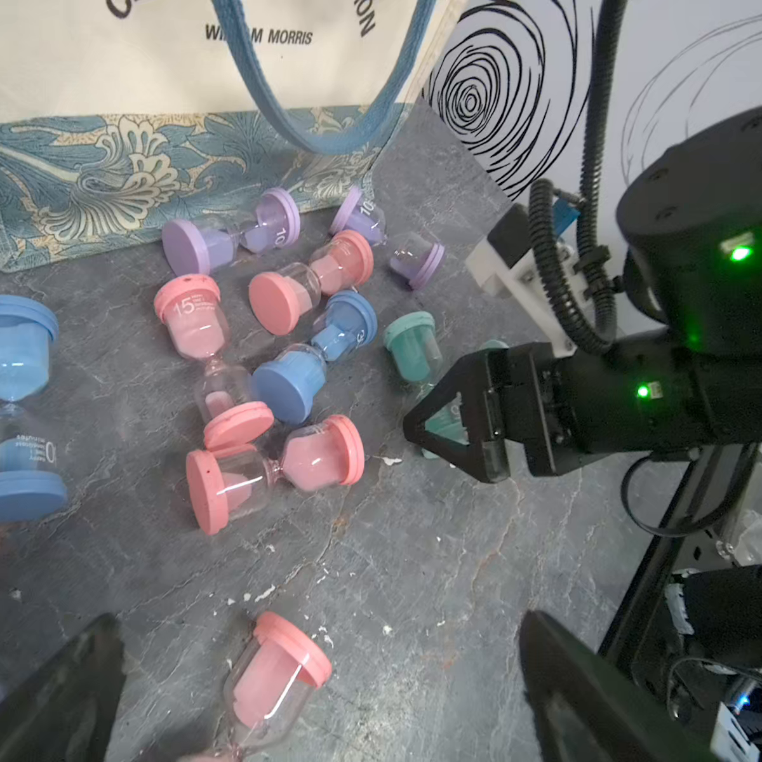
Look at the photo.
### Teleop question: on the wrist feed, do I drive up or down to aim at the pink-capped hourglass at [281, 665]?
Down.

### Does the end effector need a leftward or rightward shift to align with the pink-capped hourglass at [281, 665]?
Left.

